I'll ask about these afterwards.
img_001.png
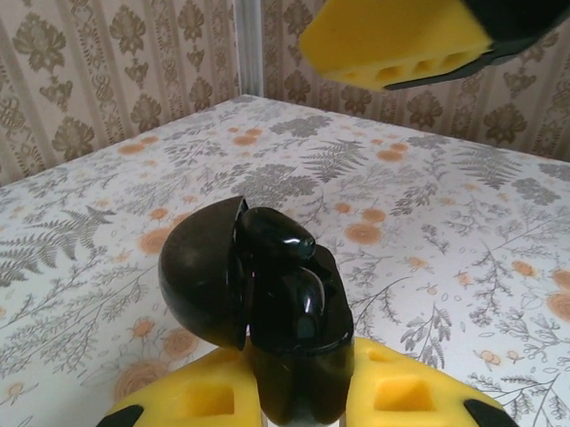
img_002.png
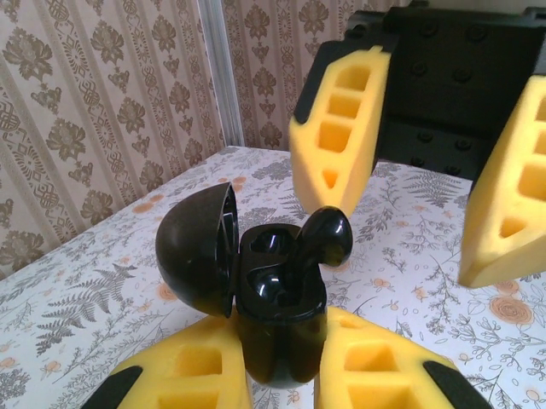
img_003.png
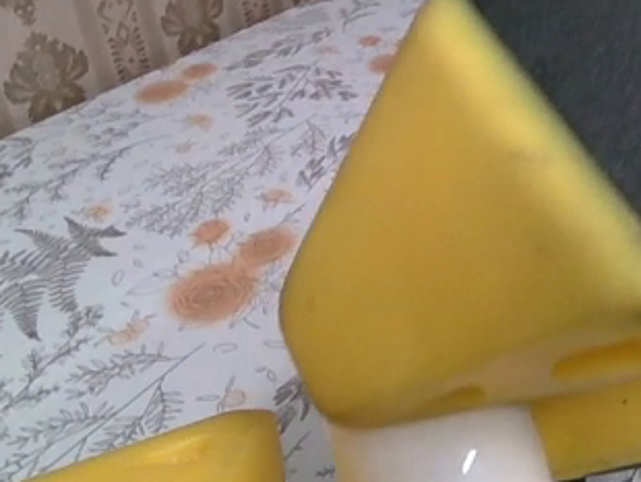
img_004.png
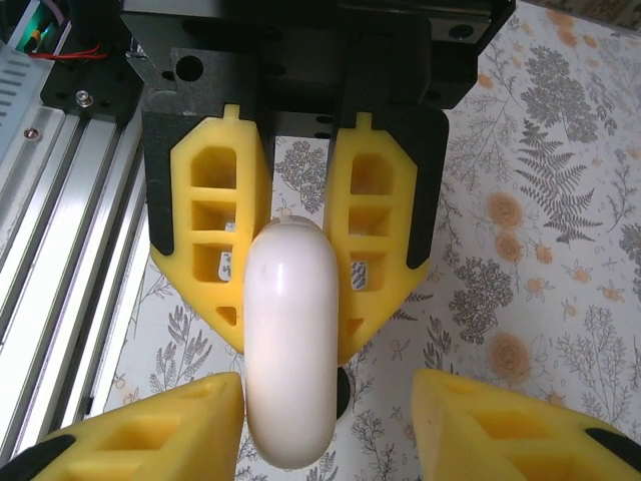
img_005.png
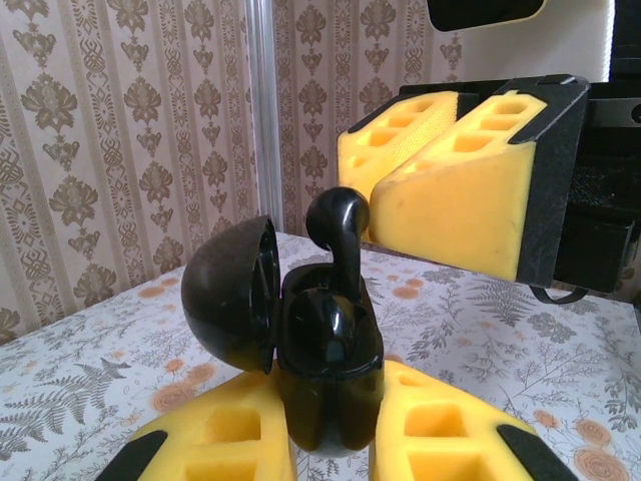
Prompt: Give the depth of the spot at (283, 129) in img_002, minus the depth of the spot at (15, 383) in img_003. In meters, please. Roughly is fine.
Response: 0.47m

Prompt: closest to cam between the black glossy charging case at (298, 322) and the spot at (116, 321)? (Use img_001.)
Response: the black glossy charging case at (298, 322)

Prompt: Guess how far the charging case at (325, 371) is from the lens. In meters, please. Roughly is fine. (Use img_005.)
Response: 0.07m

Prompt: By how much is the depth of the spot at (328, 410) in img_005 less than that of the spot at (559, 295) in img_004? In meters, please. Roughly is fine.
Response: 0.30m

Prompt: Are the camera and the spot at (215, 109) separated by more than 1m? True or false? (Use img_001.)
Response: false

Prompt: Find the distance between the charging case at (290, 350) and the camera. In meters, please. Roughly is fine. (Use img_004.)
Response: 0.08m

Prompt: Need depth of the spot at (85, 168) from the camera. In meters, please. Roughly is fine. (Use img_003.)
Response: 0.56m

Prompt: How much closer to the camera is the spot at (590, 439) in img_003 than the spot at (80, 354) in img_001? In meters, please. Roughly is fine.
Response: 0.16m

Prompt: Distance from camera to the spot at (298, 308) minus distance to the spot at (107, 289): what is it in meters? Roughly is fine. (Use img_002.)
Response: -0.39m

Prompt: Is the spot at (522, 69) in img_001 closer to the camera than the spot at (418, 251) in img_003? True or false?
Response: false

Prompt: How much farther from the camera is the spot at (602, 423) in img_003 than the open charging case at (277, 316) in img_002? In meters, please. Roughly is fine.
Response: 0.07m

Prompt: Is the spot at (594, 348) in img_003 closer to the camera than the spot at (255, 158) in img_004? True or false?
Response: true

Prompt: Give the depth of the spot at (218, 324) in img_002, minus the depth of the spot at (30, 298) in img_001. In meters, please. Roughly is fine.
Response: -0.27m

